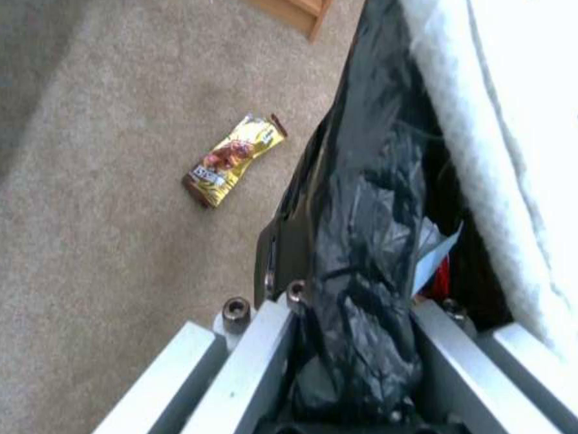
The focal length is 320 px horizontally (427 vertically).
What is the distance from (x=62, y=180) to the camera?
0.47 m

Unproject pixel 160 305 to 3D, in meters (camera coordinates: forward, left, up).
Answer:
(0.478, 0.196, -0.100)

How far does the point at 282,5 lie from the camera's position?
71.6 centimetres

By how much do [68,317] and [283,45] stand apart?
57.5 centimetres

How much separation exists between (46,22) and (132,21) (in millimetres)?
132

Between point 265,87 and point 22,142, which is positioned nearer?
point 22,142

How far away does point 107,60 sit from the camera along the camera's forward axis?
0.55 m

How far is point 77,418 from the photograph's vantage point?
40.5 cm

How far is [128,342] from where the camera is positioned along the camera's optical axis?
450 millimetres

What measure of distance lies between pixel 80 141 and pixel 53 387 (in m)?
0.27

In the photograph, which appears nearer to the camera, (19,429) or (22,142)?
(19,429)

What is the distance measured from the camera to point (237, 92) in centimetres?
63.9

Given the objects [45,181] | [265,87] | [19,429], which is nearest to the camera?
[19,429]

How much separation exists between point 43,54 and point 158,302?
35.8 cm

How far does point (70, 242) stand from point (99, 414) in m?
0.18

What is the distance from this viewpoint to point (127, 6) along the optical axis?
59.0 centimetres

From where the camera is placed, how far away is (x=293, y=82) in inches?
27.87

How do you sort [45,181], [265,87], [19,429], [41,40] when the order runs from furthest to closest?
[265,87], [41,40], [45,181], [19,429]

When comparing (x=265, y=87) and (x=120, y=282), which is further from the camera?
(x=265, y=87)

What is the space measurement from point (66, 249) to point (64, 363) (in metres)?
0.12

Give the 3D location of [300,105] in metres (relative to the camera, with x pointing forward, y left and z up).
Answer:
(0.698, -0.024, 0.186)

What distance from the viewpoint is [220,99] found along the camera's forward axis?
619 mm

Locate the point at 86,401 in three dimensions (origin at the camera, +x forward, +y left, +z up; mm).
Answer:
(413, 267, -182)
